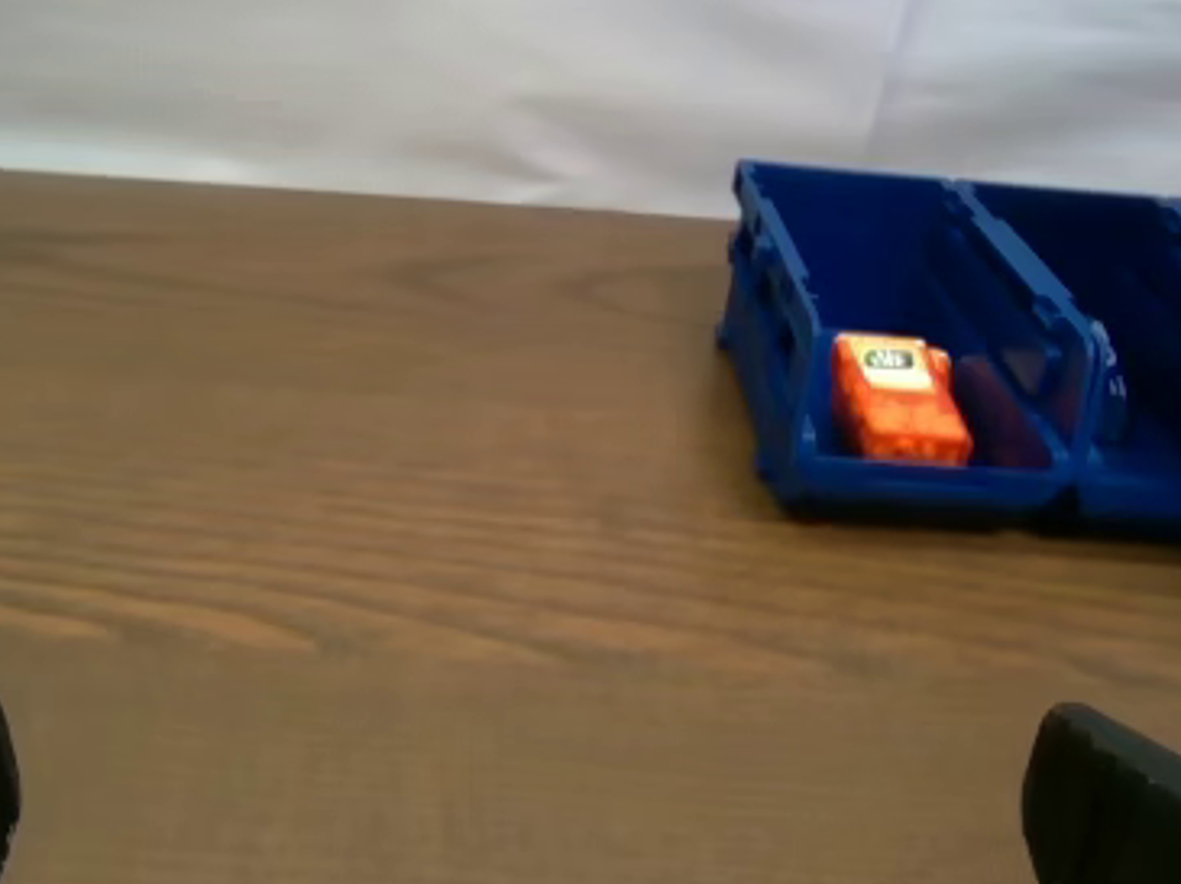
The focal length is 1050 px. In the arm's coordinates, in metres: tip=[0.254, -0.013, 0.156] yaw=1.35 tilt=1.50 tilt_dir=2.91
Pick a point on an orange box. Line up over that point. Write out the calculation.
Orange box: at (904, 399)
Where the gripper would land: below the image
Gap right in the image ≈ 0.140 m
Gap up in the image ≈ 0.266 m
Image right, in the arm's axes = (cos(yaw), sin(yaw)) = (cos(1.35), sin(1.35)) = (0.219, 0.976)
Image up, in the arm's axes = (-sin(yaw), cos(yaw)) = (-0.976, 0.219)
Move = gap right × image right + gap up × image up = 0.140 × (0.219, 0.976) + 0.266 × (-0.976, 0.219) = (-0.229, 0.195) m
New position = tip + move = (0.254, -0.013) + (-0.229, 0.195) = (0.025, 0.182) m
Length of the move = √((-0.229)² + 0.195²) = 0.301 m
Lined up before moving (within 0.02 m)? 0.301 ≥ 0.02, so no
